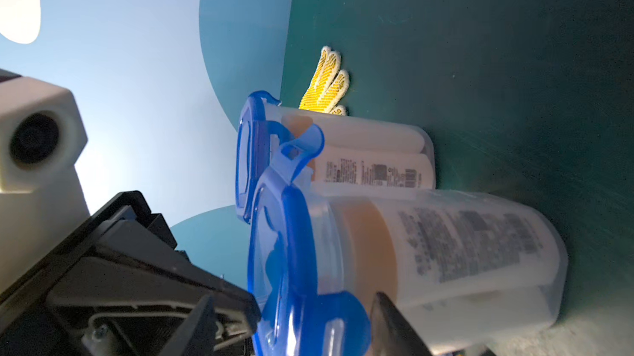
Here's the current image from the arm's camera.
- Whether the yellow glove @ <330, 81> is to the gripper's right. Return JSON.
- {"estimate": true}
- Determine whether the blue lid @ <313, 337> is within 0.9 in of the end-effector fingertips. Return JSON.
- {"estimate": true}
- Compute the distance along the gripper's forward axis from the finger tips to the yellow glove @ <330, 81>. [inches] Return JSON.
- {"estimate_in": 13.7}
